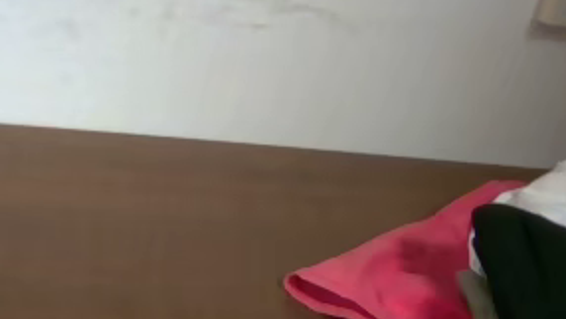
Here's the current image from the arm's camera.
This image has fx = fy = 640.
Pixel (511, 286) has a depth from the camera of 0.405 m.
The straight-line distance between pixel (175, 62) and pixel (436, 102) is 0.252 m.
The direct distance between pixel (301, 157) and pixel (511, 286) works out to 0.268 m.
The camera is separated from pixel (99, 20) by 0.569 m.
Seen from the camera, pixel (380, 266) lies at a depth of 0.451 m.
The estimated depth of pixel (301, 157) from the camera is 0.632 m.
